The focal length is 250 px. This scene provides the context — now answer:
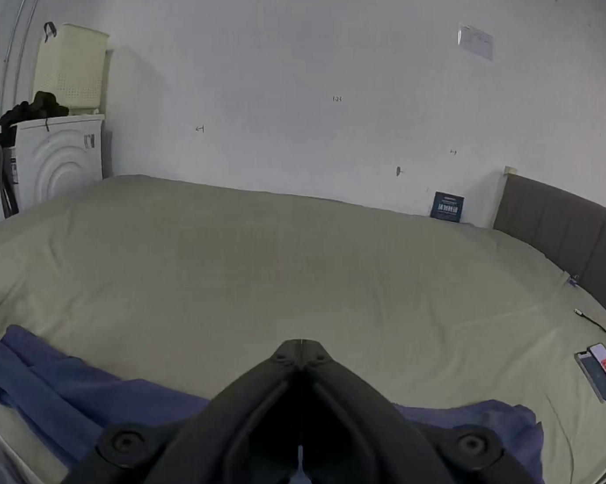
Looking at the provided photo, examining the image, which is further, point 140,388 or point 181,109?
point 181,109

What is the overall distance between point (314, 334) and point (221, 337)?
12.9 cm

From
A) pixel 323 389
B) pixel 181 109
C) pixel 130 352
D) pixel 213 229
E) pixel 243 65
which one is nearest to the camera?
pixel 323 389

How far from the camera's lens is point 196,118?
1058 mm

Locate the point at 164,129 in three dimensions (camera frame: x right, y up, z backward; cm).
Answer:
(-72.5, 57.7, -108.6)

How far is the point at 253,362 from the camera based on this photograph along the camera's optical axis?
282mm

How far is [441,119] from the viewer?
38.13 inches

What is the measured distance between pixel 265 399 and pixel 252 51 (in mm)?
1278

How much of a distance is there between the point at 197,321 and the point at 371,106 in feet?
3.535

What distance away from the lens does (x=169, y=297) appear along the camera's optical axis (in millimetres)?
358

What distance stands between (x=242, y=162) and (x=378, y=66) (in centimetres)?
78.2

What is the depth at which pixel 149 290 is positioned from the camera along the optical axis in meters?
0.362

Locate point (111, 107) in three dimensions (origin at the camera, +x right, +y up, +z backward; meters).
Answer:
(-1.128, 0.775, -1.037)

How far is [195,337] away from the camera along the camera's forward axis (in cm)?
30.0

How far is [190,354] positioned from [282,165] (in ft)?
3.219

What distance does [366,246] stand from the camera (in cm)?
64.8

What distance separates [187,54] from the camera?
0.926 metres

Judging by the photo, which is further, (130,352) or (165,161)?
(165,161)

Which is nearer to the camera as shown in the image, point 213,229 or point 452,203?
point 213,229

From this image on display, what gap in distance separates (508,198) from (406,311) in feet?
3.399

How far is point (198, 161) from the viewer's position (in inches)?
44.90

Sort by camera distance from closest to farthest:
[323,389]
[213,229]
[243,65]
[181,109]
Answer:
1. [323,389]
2. [213,229]
3. [243,65]
4. [181,109]

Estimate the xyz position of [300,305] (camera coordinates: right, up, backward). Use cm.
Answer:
(-0.5, -10.3, -39.5)
